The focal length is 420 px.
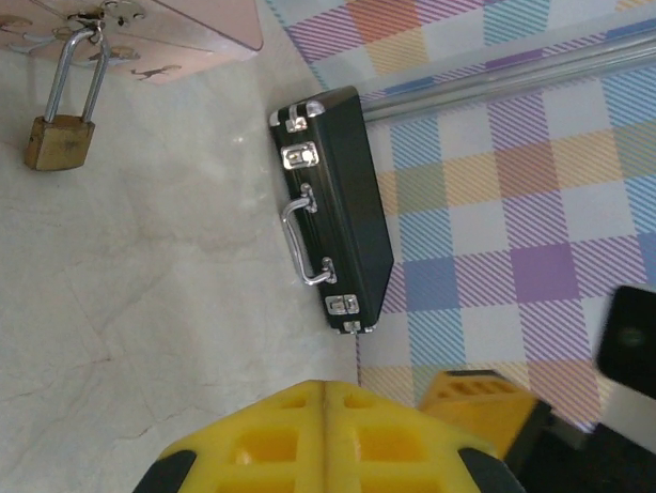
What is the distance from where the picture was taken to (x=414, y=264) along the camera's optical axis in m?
0.73

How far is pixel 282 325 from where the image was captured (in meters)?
0.45

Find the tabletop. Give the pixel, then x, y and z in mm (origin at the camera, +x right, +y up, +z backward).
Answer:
[146,289], at (-119, -28, -273)

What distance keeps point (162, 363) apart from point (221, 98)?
0.796 ft

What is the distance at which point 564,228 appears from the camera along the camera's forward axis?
663mm

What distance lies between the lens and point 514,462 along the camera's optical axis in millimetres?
173

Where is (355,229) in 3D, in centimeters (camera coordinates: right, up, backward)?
(3.3, 2.1, -51.4)

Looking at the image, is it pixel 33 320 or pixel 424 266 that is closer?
pixel 33 320

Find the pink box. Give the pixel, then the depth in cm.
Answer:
(189, 14), 21.0 cm

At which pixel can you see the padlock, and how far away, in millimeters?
(59, 143), 204 millimeters

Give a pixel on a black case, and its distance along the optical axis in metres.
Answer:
(332,202), 0.481 metres

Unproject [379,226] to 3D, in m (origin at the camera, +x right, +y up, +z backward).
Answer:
(0.078, 0.031, -0.638)

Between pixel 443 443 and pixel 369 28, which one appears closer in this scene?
pixel 443 443

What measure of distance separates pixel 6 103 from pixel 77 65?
5.3cm

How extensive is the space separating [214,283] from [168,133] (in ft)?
0.40

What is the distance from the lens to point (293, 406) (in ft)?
0.26

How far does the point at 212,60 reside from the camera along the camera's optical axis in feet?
0.90

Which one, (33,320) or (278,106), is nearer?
(33,320)

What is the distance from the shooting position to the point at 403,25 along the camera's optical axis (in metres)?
0.61

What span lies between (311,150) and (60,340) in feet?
1.03

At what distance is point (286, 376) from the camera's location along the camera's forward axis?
439 millimetres
